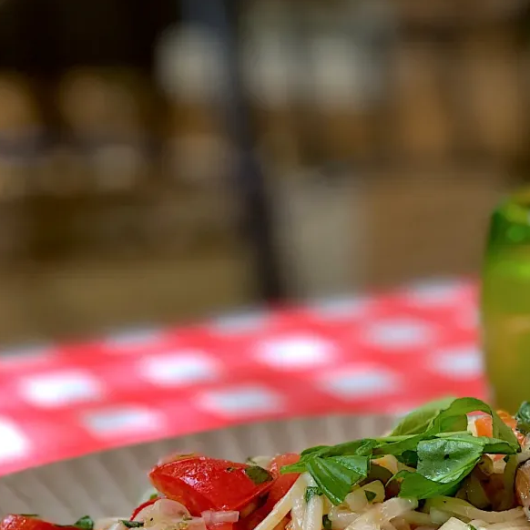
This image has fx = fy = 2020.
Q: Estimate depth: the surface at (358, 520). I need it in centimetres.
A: 53.3
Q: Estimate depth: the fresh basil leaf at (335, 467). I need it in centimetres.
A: 53.1
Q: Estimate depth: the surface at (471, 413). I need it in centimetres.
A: 56.7
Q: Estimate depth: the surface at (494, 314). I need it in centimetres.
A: 71.1
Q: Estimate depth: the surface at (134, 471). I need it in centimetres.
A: 64.0
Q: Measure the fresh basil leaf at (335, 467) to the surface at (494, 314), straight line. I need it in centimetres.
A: 19.2
